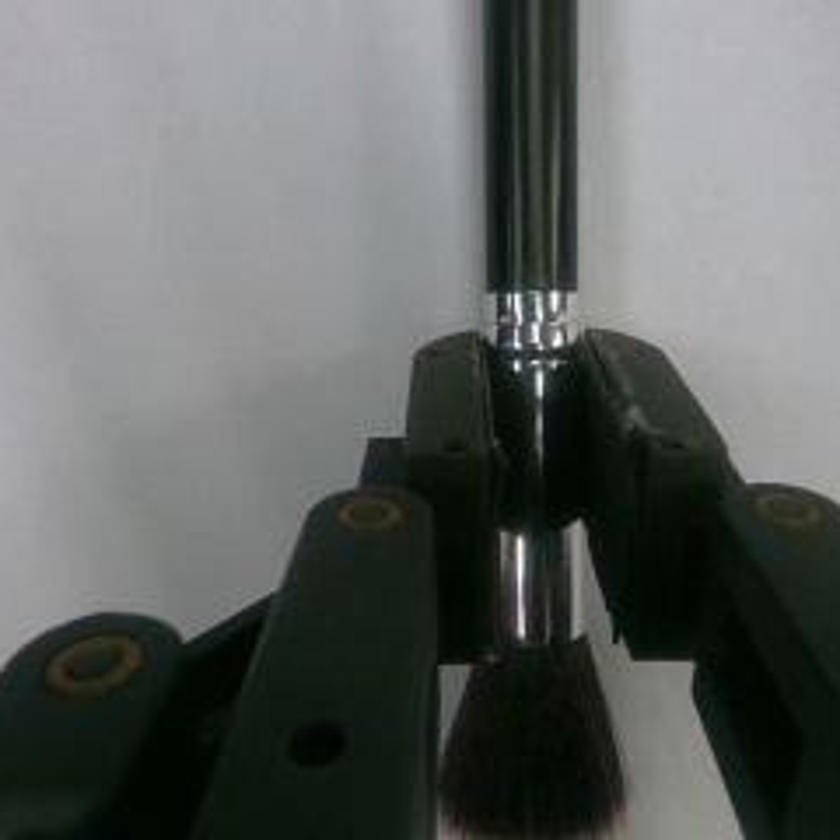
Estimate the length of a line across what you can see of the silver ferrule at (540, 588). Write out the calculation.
True size ≈ 1.3 cm
Opposite edges: (540, 533), (540, 645)
Size in pixels = 645 - 533 = 112 px
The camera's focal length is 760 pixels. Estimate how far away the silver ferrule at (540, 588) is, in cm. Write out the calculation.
Distance = focal length * true size / size in pixels = 760 * 1.3 / 112 = 8.8 cm
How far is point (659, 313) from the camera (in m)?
0.109
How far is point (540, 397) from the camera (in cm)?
8.8
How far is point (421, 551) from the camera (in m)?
0.066
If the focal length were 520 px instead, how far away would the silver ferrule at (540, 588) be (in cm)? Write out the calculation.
Distance = focal length * true size / size in pixels = 520 * 1.3 / 112 = 6.0 cm
